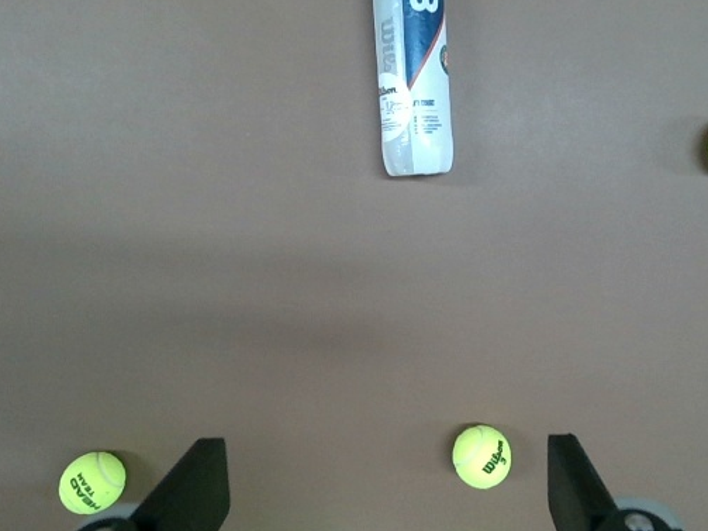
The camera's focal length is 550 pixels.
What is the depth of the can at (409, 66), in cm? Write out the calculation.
Physical size ≈ 7.1 cm
Edges: (378, 68), (446, 64)
Size in the image = √((446 - 378)² + (68 - 64)²) = 68 px
Distance from the camera = focal length × physical size / size in the image = 550 × 7.1 / 68 = 57.4 cm
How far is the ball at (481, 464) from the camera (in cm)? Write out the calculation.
Physical size ≈ 6.7 cm
Edges: (481, 426), (481, 488)
Size in the image = 488 - 426 = 62 px
Distance from the camera = focal length × physical size / size in the image = 550 × 6.7 / 62 = 59.4 cm
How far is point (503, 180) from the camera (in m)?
0.627
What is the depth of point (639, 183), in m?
0.625
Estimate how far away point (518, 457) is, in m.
0.673
